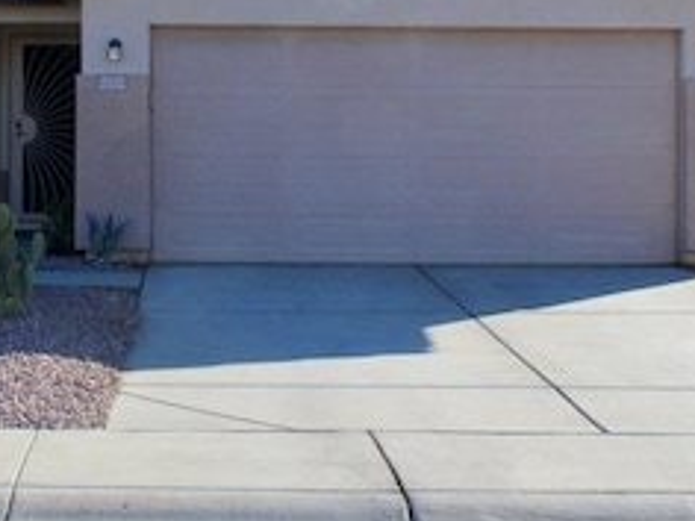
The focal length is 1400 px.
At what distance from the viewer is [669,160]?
557 inches

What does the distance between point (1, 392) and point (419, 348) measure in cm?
332

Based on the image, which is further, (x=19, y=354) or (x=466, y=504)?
(x=19, y=354)

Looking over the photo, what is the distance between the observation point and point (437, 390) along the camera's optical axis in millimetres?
8929

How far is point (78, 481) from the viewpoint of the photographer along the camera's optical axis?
6557 mm

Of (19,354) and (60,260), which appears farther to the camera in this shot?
(60,260)

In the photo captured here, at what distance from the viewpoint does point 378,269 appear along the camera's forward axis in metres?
13.6

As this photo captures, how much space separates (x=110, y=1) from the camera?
1317 cm

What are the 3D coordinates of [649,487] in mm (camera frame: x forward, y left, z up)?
(6947, -1389, -1047)

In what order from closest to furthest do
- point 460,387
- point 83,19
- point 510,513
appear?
1. point 510,513
2. point 460,387
3. point 83,19

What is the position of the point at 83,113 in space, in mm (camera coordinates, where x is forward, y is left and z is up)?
(13188, 2522, 1403)

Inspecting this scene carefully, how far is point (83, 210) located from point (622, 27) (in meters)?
5.50

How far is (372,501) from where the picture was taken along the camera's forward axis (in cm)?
652

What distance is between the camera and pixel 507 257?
14.1 meters

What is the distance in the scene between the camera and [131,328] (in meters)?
10.5

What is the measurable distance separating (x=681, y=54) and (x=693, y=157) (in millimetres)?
1010

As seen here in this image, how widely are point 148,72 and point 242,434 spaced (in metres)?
6.40

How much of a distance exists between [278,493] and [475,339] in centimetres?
430

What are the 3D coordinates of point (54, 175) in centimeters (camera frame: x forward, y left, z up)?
(1602, 341, 98)

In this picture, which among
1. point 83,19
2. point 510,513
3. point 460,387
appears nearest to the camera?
point 510,513

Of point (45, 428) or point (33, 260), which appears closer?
point (45, 428)

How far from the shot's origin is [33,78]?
16.0 meters

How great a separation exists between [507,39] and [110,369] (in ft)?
21.0
